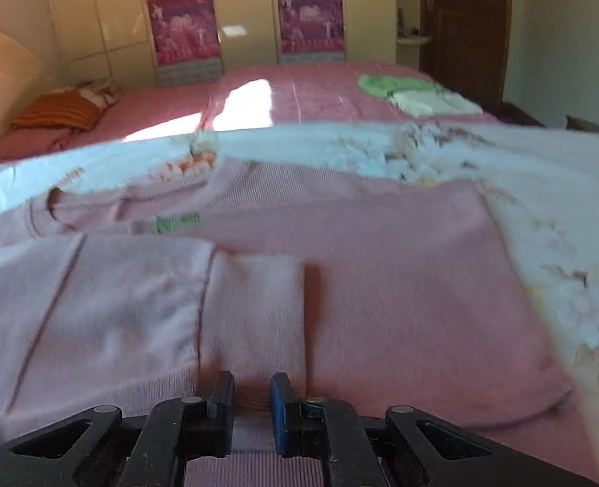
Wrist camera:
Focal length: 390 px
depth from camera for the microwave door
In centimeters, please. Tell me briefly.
I don't see any microwave door in this image.
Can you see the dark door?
Yes.
